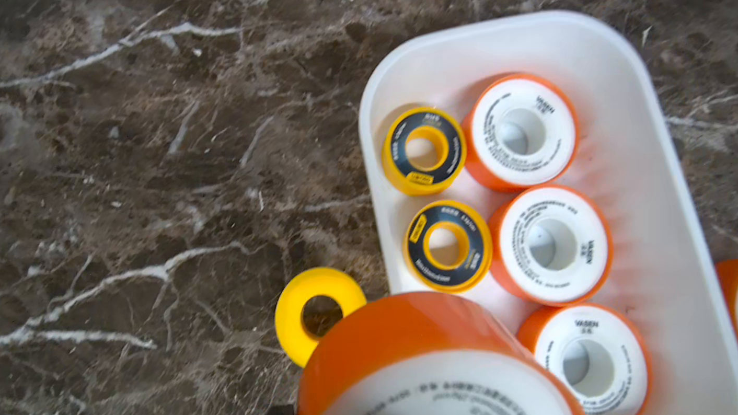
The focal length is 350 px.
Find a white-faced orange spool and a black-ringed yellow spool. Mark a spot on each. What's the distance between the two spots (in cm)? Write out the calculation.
White-faced orange spool: at (521, 131), depth ≈ 24.0 cm
Black-ringed yellow spool: at (417, 176), depth ≈ 23.3 cm
Gap in the image plane ≈ 7.9 cm
Depth gap = 24.0 − 23.3 = 0.7 cm
Straight-line distance = √(gap in the image plane² + depth gap²) = √(7.9² + 0.7²) = 7.9 cm
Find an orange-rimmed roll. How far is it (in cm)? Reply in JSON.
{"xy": [417, 361], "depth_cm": 7.3}
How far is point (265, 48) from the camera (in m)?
0.268
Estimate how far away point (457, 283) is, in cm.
22.3
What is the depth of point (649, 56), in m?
0.267
